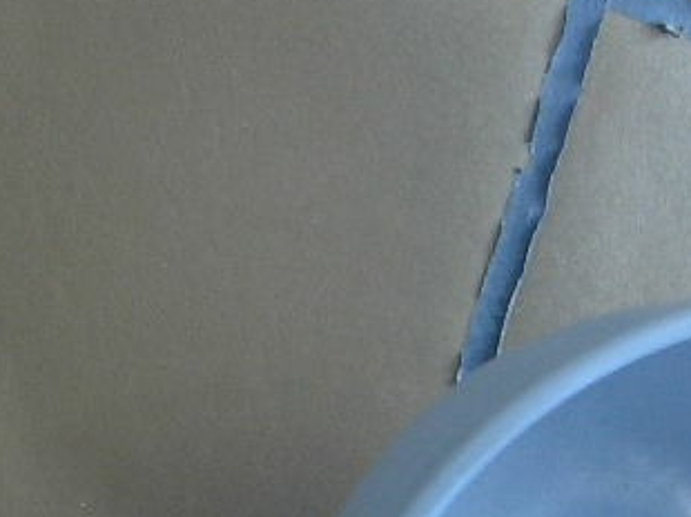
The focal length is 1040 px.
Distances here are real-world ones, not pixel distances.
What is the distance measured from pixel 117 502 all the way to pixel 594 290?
12.1 cm

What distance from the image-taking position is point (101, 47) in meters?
0.214

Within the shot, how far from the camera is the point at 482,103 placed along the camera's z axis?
243mm

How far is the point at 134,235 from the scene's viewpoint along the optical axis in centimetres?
22.1

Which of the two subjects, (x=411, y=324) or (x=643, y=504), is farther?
(x=411, y=324)

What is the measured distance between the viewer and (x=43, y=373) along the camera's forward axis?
21.8 centimetres

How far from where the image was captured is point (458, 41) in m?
0.239

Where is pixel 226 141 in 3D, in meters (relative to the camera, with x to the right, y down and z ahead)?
(-0.026, -0.026, 0.225)

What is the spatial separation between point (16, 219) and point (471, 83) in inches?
4.21

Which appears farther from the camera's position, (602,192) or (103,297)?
(602,192)

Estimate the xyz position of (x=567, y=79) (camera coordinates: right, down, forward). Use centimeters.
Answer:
(5.1, -4.2, 24.9)

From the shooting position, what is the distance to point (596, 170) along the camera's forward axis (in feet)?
0.830

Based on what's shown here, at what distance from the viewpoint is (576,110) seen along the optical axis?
0.250 meters

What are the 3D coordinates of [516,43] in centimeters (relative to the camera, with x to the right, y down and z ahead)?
(3.9, -5.0, 24.4)

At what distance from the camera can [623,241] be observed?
0.257 metres

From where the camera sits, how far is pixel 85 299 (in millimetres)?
219

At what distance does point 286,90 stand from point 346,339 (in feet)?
0.191

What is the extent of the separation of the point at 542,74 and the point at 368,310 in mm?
68

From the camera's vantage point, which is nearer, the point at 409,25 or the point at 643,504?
the point at 643,504

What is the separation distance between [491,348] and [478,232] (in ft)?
0.090
